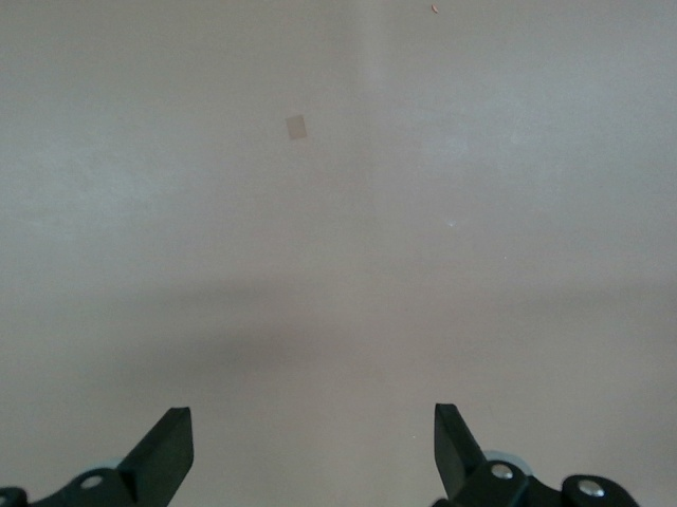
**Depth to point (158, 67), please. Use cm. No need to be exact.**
54 cm

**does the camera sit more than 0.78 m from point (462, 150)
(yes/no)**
no

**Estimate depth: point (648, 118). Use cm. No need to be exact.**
54 cm

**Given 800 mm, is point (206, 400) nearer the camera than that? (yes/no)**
yes

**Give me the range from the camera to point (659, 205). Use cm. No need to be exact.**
55 cm

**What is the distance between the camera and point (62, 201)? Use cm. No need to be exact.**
57 cm

